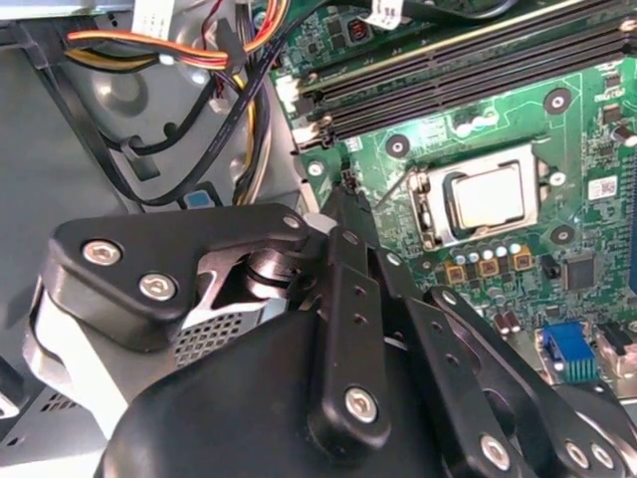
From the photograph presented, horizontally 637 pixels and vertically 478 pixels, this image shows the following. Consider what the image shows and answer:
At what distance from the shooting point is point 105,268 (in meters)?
0.070

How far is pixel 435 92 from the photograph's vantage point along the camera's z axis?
0.598 ft

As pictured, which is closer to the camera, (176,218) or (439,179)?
(176,218)

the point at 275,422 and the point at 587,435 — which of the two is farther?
the point at 587,435

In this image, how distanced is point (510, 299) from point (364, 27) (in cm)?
18.2

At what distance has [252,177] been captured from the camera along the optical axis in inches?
7.98

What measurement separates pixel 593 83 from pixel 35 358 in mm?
232

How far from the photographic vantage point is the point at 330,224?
0.132 metres

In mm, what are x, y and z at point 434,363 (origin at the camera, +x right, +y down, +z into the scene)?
(24, 26, 81)

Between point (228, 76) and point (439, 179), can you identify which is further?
point (439, 179)

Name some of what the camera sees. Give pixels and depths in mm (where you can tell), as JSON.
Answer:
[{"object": "thin wire lever", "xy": [393, 188]}, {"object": "green motherboard", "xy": [582, 140], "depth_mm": 193}]

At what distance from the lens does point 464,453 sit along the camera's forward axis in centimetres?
6.3

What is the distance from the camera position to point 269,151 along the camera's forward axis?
222mm

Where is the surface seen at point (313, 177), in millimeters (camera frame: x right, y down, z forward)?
(-2, -32, 217)

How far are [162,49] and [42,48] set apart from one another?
0.129ft

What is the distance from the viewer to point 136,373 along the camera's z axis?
69 mm

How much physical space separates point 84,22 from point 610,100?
23.2 cm

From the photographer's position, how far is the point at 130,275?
0.236ft
